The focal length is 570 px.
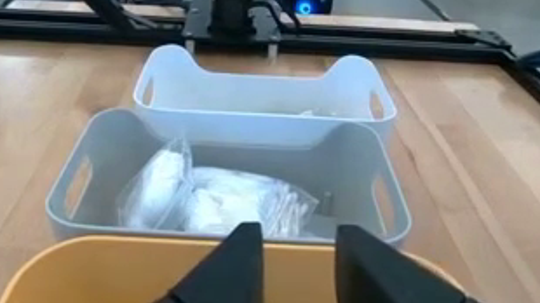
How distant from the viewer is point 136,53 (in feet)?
2.349

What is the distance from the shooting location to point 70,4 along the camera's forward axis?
847mm

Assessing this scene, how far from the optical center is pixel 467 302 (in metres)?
0.075

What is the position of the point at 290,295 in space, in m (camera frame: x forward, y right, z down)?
(0.284, 0.010, 0.072)

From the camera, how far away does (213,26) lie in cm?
73.7

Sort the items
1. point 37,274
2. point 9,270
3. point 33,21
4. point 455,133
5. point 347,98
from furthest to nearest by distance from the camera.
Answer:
point 33,21, point 455,133, point 347,98, point 9,270, point 37,274

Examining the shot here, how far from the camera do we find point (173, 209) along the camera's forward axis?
0.333 metres

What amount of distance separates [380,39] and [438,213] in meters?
0.401

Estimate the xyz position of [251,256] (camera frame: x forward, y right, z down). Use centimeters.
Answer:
(8.8, -0.3, 1.6)

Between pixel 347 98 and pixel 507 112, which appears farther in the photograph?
pixel 507 112

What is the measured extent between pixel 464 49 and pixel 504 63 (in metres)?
0.055

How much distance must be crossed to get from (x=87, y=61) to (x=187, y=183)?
38.9cm

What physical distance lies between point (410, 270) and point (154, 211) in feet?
0.845

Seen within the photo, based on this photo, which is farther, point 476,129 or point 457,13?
point 457,13

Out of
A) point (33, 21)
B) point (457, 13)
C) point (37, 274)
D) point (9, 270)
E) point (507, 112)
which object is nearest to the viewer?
point (37, 274)

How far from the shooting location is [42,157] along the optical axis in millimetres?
481

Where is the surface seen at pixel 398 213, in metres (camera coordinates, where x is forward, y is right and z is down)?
(0.321, 0.072, 0.035)

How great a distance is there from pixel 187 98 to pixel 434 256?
0.265 metres

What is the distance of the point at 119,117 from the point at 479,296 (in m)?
0.270

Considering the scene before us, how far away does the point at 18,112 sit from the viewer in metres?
0.552

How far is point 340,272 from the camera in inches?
3.95

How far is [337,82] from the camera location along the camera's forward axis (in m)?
0.526

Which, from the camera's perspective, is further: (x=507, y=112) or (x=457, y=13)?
(x=457, y=13)
